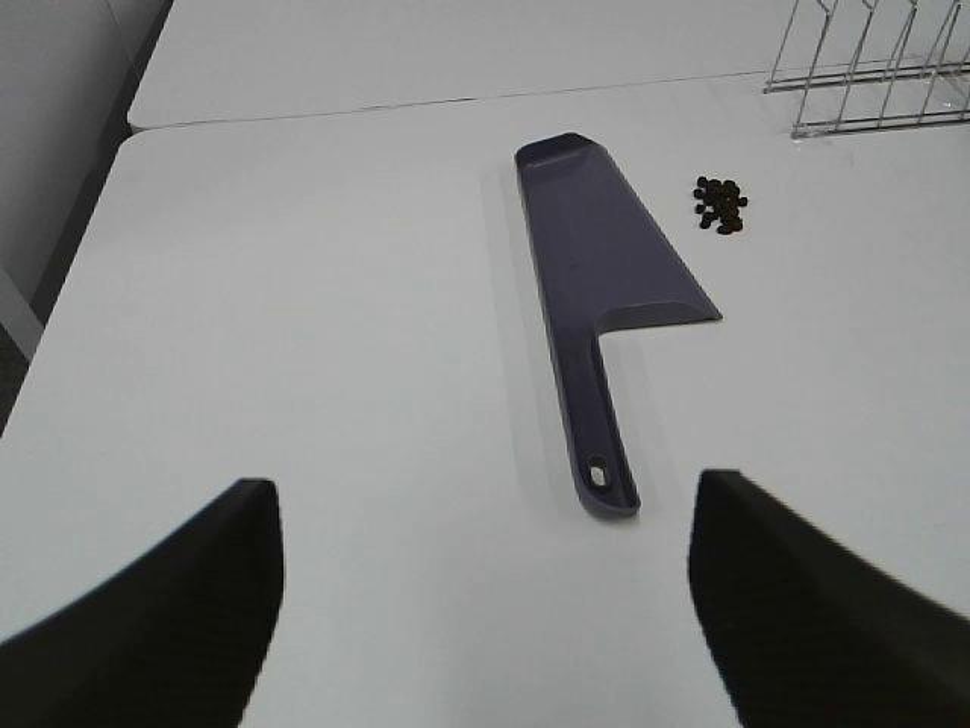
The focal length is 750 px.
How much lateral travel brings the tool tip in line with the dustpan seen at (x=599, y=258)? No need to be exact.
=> 88 mm right
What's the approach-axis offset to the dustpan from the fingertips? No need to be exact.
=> 404 mm
